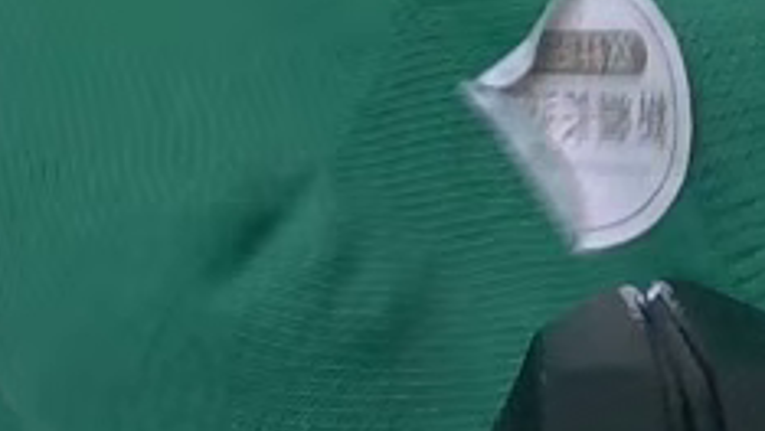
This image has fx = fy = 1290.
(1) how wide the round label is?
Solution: 1.7cm
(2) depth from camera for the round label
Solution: 11.5cm
